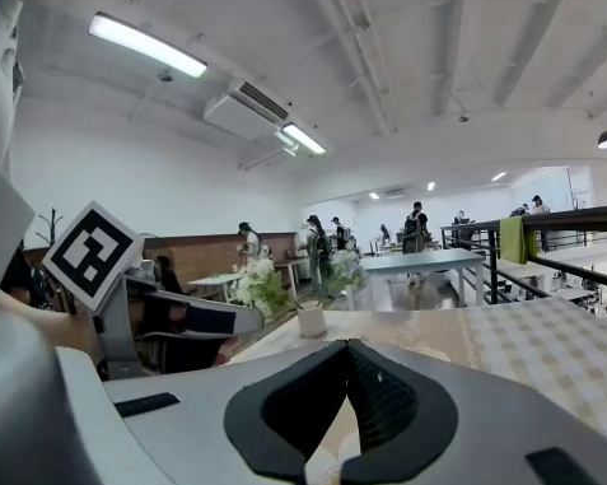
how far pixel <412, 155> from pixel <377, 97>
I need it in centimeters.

About 157 cm

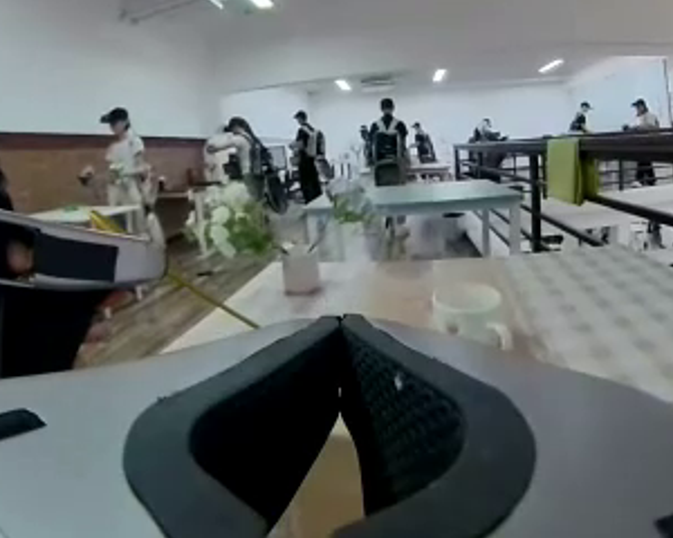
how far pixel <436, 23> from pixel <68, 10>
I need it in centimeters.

About 410 cm

